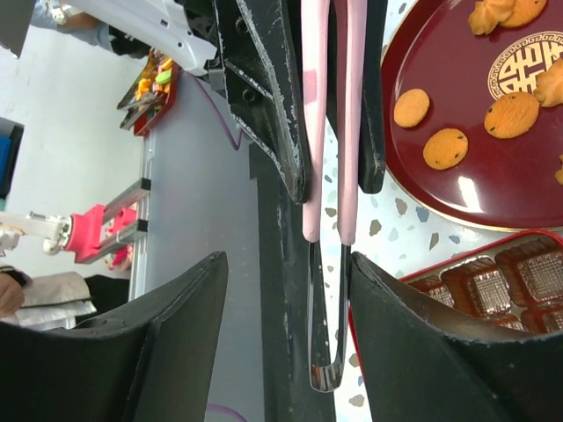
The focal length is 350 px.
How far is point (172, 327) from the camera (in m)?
0.081
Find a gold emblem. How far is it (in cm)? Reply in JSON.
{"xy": [530, 56], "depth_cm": 30.8}
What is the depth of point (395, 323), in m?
0.083
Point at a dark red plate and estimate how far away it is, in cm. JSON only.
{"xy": [503, 186], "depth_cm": 30.4}
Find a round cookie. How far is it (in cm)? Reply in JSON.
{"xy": [446, 149], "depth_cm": 34.0}
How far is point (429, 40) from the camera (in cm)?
38.8
